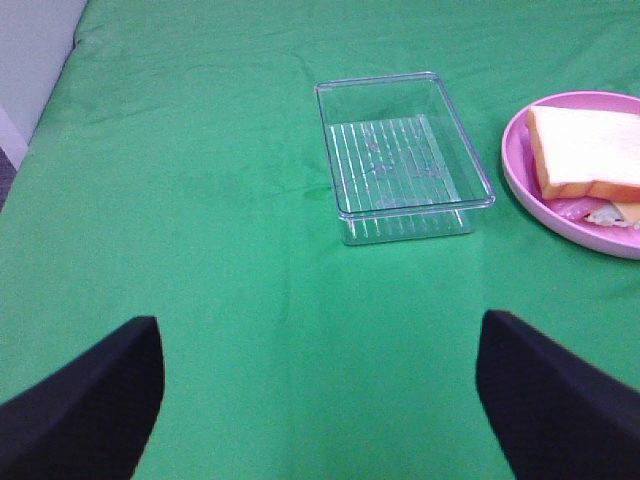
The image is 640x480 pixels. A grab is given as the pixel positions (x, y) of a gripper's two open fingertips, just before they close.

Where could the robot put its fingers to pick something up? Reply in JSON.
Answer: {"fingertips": [[439, 177], [494, 181]]}

